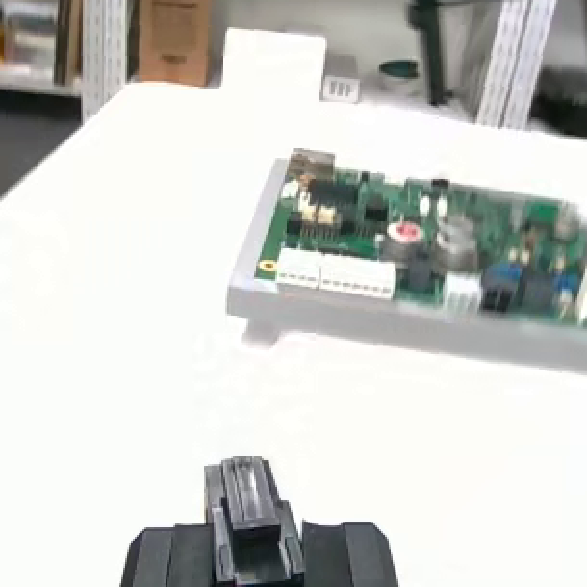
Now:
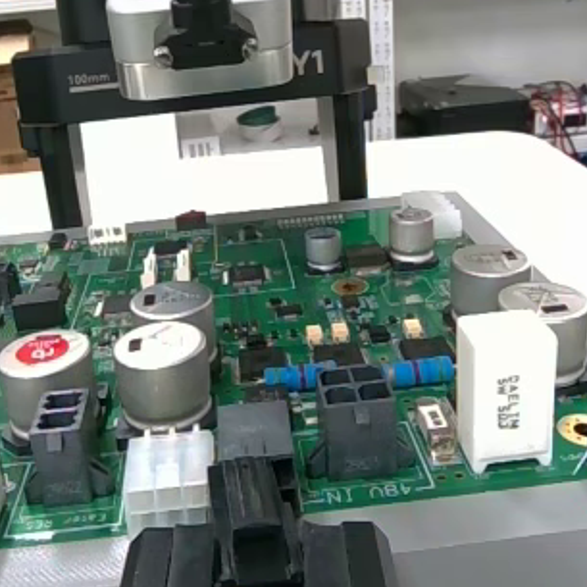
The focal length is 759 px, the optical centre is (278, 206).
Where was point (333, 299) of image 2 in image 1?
[521, 243]
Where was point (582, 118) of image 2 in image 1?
out of view
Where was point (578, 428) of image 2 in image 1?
out of view
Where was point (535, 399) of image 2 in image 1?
out of view
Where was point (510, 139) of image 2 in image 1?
out of view
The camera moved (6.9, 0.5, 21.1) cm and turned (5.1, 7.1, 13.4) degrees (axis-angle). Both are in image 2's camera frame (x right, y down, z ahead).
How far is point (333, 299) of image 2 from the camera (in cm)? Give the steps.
Same point in image 1: (521, 243)
Lens distortion: small
Corrected for the turn = (521, 243) rotated by (-5.1, -7.1, -13.4) degrees = (432, 263)
Disparity in x = 432 − 333 = 99 px
Pixels from centre = 432 − 278 = 154 px
Depth = (focal length × move right − pixels from centre × move ahead) / disparity = (759 × 6.9 − 154 × 21.1) / 99 = (5237.1 − 3249.4) / 99 = 1987.7 / 99 = 20.1 cm
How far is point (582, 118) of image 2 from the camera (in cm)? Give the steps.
Same point in image 1: out of view, so can't triangulate
Estimated depth ≈ 265.9 cm
